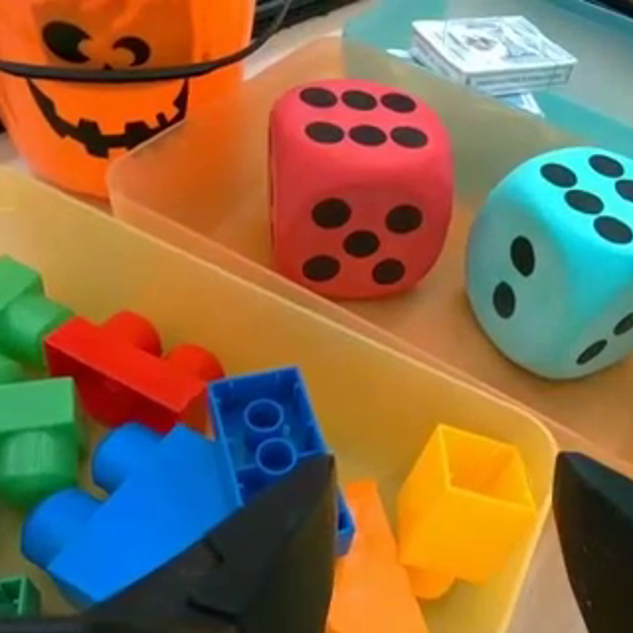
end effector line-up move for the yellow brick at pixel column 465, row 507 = 0.02 meters right, 0.05 meters down
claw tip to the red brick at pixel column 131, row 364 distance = 0.17 meters
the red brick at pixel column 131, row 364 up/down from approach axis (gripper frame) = 0.03 meters down
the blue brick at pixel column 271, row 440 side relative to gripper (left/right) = Left
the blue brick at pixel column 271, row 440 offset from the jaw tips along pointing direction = 0.09 meters
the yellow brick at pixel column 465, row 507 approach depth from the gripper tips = 0.07 meters
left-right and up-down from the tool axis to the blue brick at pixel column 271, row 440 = 0.05 meters left, 0.04 meters down
